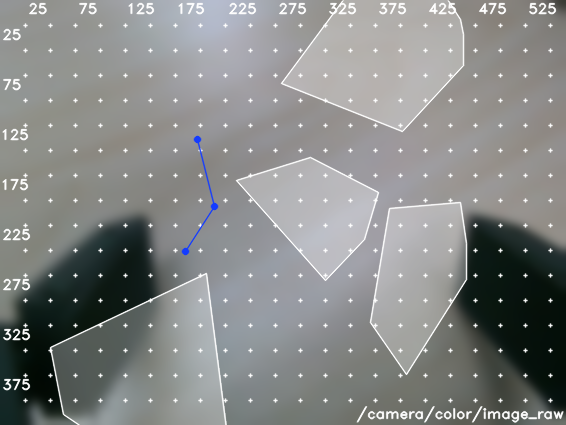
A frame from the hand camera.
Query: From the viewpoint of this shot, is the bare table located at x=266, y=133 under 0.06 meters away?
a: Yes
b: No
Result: b
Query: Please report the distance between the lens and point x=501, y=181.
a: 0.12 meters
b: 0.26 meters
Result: a
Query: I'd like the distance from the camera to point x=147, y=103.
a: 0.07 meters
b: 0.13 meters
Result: b
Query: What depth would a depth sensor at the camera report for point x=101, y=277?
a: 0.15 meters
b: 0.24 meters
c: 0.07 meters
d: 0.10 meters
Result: c
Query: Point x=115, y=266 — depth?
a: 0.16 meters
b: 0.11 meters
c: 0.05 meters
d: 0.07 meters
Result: d
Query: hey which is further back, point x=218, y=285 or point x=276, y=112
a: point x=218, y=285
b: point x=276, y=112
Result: b
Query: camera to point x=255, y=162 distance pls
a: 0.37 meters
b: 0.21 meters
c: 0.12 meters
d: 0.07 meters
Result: c
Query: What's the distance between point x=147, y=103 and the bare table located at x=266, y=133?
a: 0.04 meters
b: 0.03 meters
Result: a
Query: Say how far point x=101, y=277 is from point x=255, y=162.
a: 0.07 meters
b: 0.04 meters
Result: a
